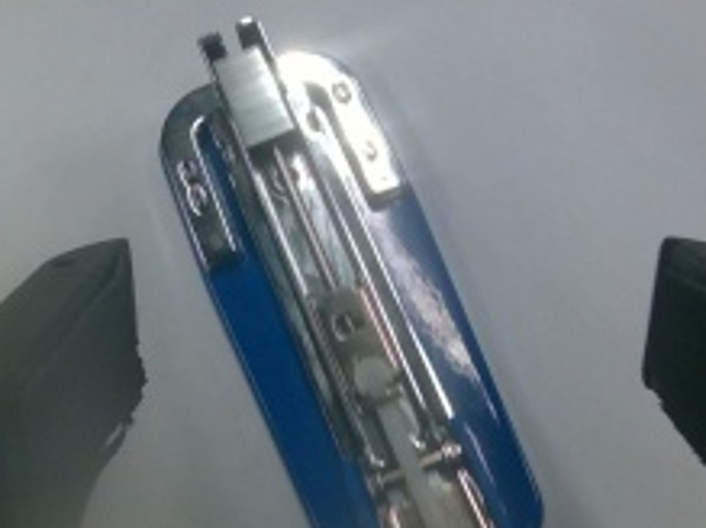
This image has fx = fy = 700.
| nearest to cam (the spot at pixel (x=446, y=249)|the spot at pixel (x=430, y=407)) | the spot at pixel (x=430, y=407) |
| nearer to lens (the spot at pixel (x=385, y=114) / the spot at pixel (x=75, y=375)) | the spot at pixel (x=75, y=375) |
| Distance (the spot at pixel (x=430, y=407), the spot at pixel (x=140, y=471)) | 75 millimetres |
| front-most of the spot at pixel (x=140, y=471), the spot at pixel (x=14, y=365) | the spot at pixel (x=14, y=365) |
| the spot at pixel (x=330, y=513) camera range | 154 millimetres |
